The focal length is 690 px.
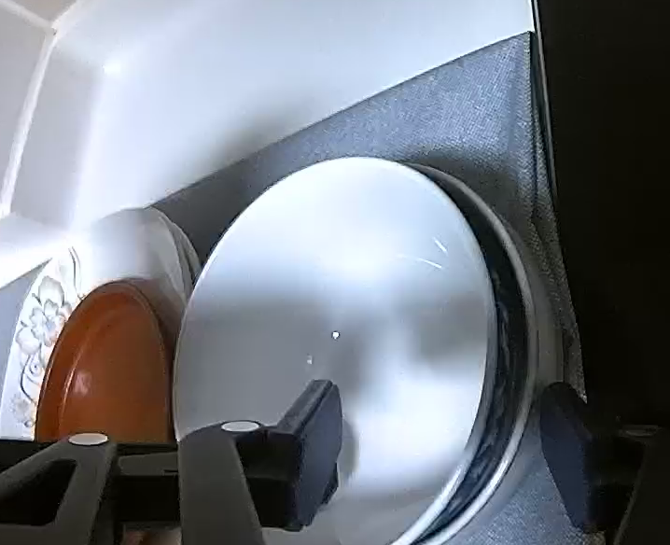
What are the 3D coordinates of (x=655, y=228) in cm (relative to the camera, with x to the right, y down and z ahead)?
(9.5, -1.3, 19.1)

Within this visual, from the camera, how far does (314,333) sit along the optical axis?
19.7 centimetres

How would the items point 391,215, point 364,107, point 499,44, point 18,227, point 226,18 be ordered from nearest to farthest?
1. point 391,215
2. point 499,44
3. point 364,107
4. point 226,18
5. point 18,227

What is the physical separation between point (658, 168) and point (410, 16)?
14.3cm

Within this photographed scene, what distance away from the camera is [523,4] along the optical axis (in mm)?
251

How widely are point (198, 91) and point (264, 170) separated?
0.109 metres

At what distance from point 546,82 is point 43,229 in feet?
1.192

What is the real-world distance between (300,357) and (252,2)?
10.48 inches

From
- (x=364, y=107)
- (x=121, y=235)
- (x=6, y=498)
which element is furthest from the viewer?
(x=121, y=235)

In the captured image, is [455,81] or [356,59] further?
[356,59]

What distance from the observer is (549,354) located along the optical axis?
158mm

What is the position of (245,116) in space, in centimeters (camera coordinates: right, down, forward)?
(-4.7, -8.0, 35.3)

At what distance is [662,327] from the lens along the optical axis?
0.182 meters

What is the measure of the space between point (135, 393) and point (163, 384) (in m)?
0.030

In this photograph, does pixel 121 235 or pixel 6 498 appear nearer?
pixel 6 498

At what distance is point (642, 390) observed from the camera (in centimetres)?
18.1

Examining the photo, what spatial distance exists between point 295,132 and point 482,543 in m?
0.202

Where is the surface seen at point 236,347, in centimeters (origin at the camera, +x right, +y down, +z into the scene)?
(-2.9, 2.2, 20.1)

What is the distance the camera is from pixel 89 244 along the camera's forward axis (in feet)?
1.190

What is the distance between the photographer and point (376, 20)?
306 mm

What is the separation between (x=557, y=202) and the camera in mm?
216

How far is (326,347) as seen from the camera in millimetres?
195

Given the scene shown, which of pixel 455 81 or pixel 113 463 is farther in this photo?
pixel 455 81
